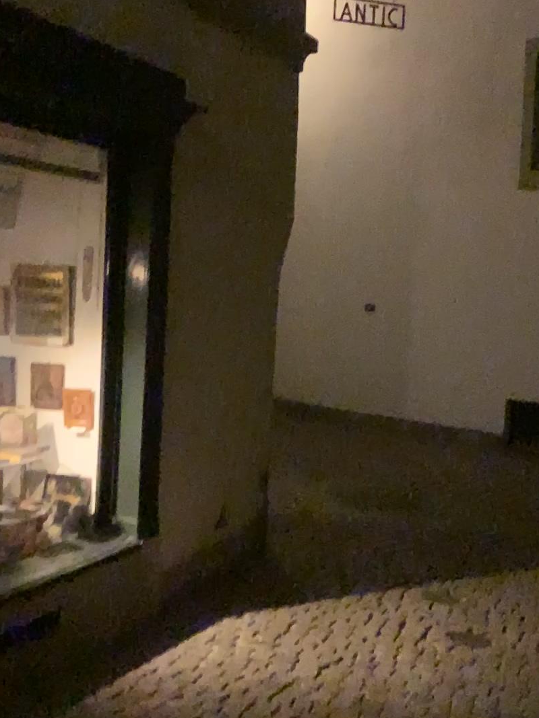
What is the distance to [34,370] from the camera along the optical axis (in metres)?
4.94

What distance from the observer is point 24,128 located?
420 centimetres

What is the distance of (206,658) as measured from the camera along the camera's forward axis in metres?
4.43

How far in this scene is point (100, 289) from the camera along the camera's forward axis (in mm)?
4813

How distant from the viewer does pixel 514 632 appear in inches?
193

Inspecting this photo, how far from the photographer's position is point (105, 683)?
4.18 meters

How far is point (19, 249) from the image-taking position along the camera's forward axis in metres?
4.90

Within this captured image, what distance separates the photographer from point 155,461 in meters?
5.03

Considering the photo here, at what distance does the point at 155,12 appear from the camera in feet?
15.6
